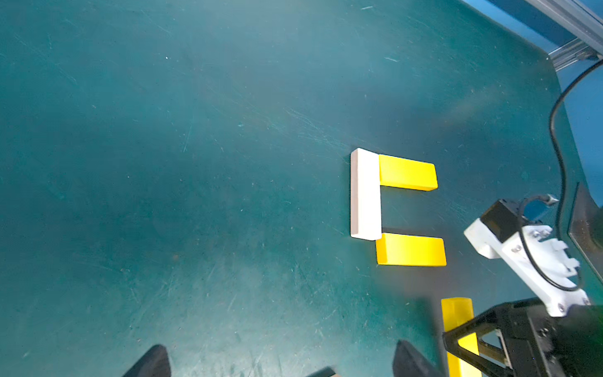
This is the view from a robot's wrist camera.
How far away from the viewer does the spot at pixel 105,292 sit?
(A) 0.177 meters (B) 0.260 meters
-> A
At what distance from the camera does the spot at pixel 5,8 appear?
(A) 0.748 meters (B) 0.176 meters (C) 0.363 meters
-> B
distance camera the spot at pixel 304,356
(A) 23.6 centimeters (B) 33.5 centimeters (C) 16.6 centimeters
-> A
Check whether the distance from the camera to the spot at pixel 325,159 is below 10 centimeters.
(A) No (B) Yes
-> A
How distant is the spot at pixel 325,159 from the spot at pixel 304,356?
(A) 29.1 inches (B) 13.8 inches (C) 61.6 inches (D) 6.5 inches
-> D
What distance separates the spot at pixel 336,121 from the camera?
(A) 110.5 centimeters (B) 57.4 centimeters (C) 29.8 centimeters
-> C
